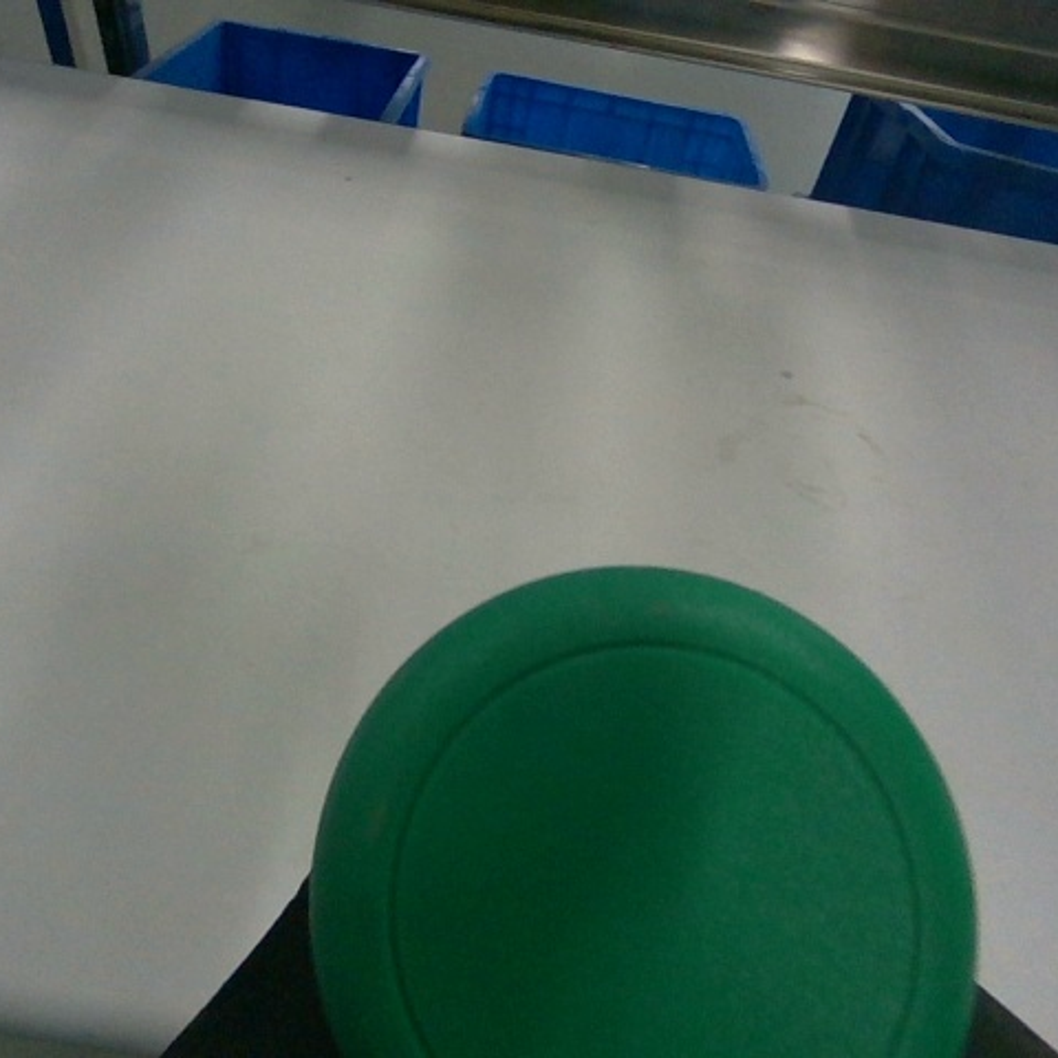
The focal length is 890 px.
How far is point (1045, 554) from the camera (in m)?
0.373
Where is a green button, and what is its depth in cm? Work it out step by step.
Location: (644, 823)
Edges: (322, 812), (957, 812)
Size in pixels = 957 - 322 = 635 px
Actual size ~ 5.2 cm
Distance from the camera = focal length * actual size / size in pixels = 890 * 5.2 / 635 = 7.3 cm
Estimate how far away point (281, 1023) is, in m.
0.068
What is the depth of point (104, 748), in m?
0.265
